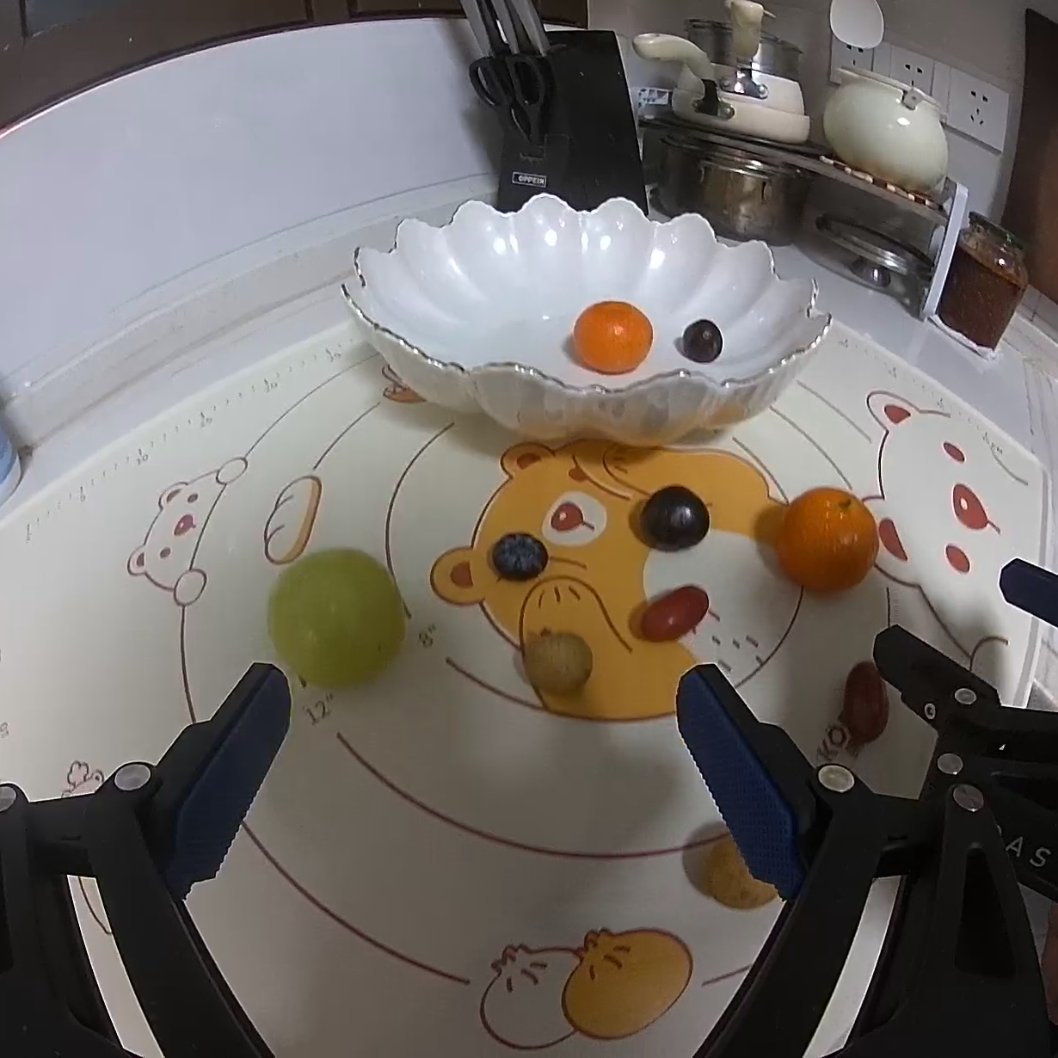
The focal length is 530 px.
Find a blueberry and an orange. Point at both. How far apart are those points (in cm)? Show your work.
Blueberry: at (519, 555), depth ≈ 20.6 cm
Orange: at (829, 543), depth ≈ 17.9 cm
Offset in the image plane ≈ 12.5 cm
Depth offset = 20.6 − 17.9 = 2.7 cm
Straight-line distance = √(offset in the image plane² + depth offset²) = √(12.5² + 2.7²) = 12.8 cm
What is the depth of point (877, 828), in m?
0.052
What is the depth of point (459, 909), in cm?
13.2
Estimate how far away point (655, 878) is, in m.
0.134
